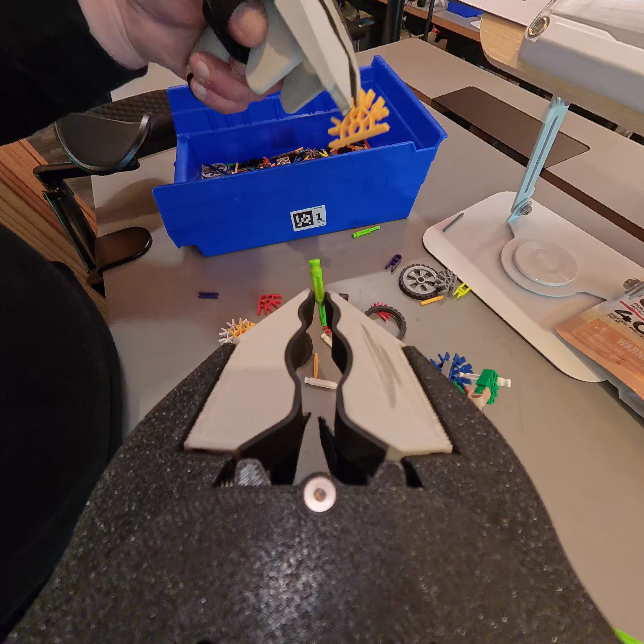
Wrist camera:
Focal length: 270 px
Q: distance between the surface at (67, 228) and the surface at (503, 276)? Approximately 21.6 inches.
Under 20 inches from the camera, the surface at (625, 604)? Yes.
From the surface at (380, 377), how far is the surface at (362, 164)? Approximately 9.9 inches.
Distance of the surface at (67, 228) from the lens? Approximately 14.2 inches.
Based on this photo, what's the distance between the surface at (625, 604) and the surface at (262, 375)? Approximately 11.0 inches.
